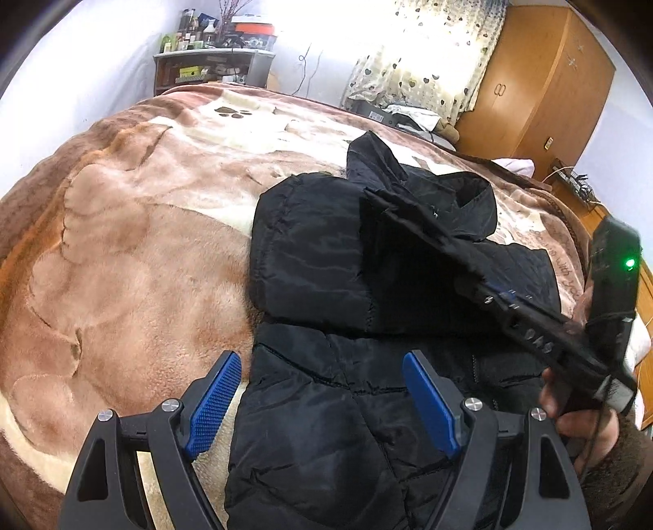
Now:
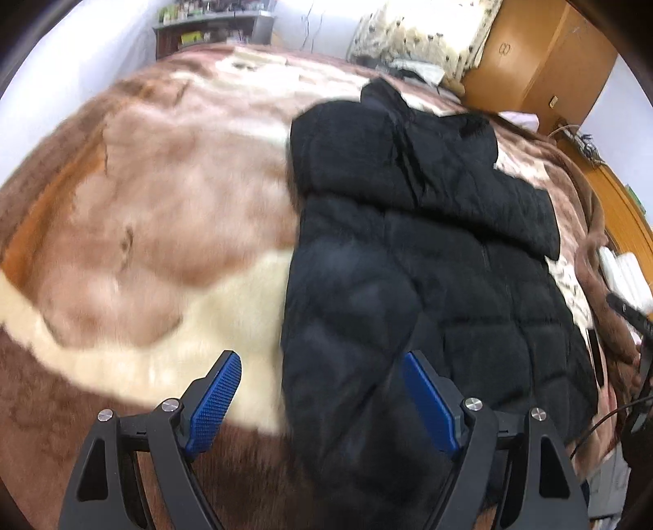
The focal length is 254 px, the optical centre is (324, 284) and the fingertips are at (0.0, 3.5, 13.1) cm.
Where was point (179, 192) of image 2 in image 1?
[125, 295]
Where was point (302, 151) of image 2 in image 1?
[262, 250]
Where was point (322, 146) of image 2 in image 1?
[287, 244]
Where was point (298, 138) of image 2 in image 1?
[262, 226]
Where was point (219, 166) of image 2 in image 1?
[170, 260]
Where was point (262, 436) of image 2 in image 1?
out of view
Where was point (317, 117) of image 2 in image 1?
[285, 199]
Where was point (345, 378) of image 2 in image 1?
out of view
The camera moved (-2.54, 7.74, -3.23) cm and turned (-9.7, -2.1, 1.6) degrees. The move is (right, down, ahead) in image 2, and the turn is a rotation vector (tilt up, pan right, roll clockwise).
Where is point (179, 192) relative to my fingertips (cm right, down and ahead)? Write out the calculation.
Same point in image 1: (125, 295)
Lens distortion: too large to triangulate
Depth by eye ≈ 21.2 cm
Right of the camera ≈ -14.6 cm
Down from the camera ≈ -9.3 cm
From the fingertips = (right, down, depth) - fingertips = (-14.6, -9.3, 21.2) - (0.0, 3.5, 13.1) = (-14.6, -12.8, 8.1) cm
Would the fingertips close on that exact spot? no
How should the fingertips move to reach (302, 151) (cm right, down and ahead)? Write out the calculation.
Same point in image 1: (262, 250)
Lens distortion: too large to triangulate
Depth by eye ≈ 23.8 cm
Right of the camera ≈ -2.3 cm
Down from the camera ≈ -13.9 cm
From the fingertips = (right, down, depth) - fingertips = (-2.3, -13.9, 23.8) - (0.0, 3.5, 13.1) = (-2.3, -17.4, 10.7) cm
Would the fingertips close on that exact spot? no
